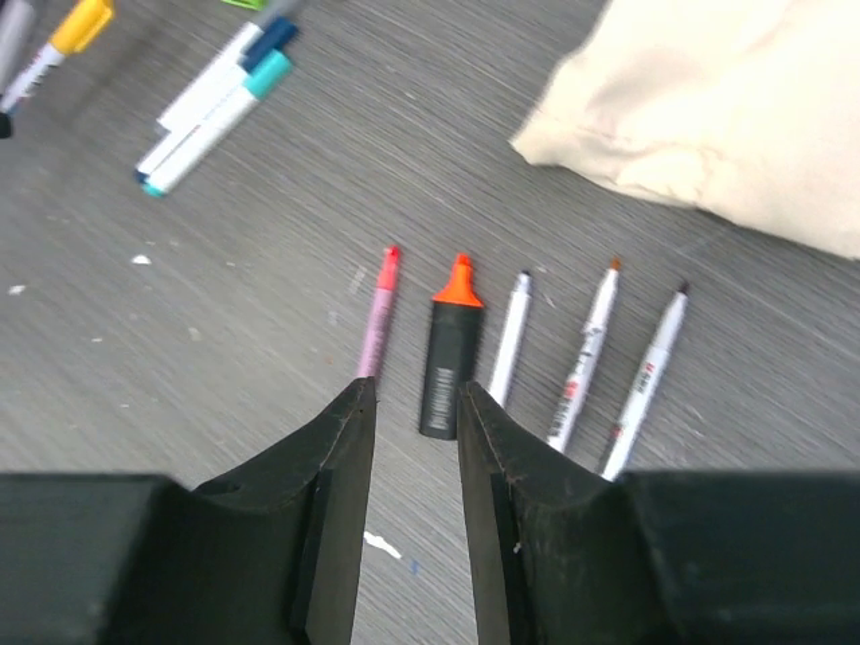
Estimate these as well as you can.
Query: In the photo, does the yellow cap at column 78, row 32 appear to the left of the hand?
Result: yep
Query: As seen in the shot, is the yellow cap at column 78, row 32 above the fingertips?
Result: yep
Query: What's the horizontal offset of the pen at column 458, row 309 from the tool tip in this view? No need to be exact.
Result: right: 2cm
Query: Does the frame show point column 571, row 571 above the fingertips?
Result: nope
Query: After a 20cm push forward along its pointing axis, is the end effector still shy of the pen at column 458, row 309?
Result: nope
